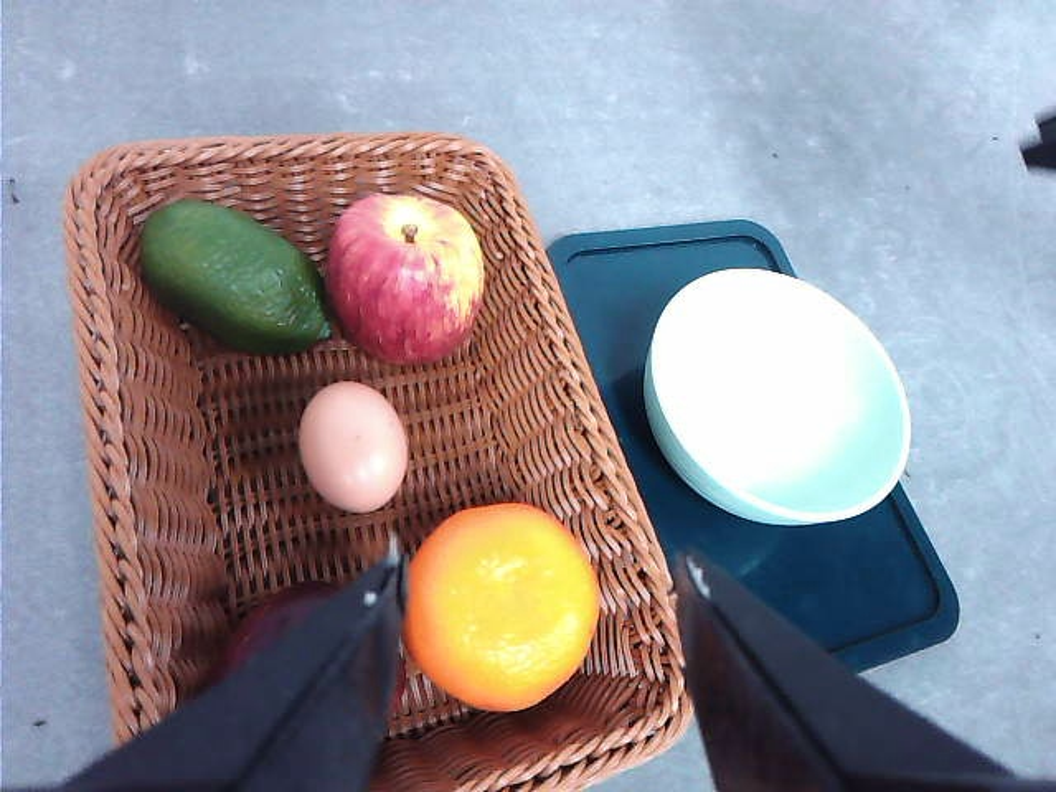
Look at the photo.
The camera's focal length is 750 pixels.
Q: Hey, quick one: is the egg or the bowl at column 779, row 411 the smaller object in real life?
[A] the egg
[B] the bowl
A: [A]
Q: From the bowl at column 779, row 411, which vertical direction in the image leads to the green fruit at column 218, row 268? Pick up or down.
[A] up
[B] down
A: [A]
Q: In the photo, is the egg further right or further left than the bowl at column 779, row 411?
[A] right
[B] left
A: [B]
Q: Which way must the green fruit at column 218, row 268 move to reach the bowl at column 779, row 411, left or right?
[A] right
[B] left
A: [A]
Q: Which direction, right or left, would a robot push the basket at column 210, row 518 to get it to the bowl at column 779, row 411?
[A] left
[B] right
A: [B]
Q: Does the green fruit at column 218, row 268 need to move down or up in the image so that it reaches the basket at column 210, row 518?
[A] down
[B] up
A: [A]
